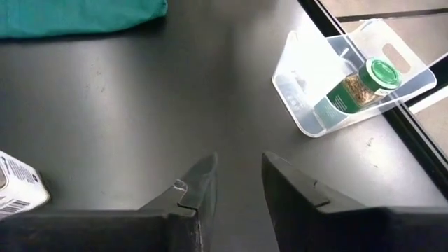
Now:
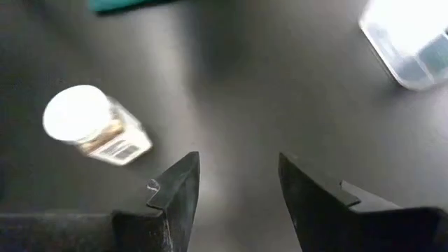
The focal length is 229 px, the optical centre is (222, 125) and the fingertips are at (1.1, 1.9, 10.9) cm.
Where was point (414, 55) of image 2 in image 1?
[312, 108]
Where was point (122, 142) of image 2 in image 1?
[3, 199]
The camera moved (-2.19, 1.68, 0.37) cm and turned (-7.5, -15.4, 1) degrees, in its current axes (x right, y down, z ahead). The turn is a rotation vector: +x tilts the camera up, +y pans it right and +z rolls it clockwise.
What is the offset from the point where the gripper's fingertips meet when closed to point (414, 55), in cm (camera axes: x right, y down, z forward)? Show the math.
In image 1: (312, 108)
Lens distortion: small, but the parallax is too slight for a reliable depth
Depth ≈ 25.1 cm
Right of the camera ≈ 21.4 cm
Down from the camera ≈ -7.7 cm
From the fingertips = (right, down, depth) - fingertips = (21.4, -7.7, 25.1) - (1.1, 1.9, 10.9) = (20.3, -9.6, 14.2) cm
If I closed now, would that point be between the fingertips? no
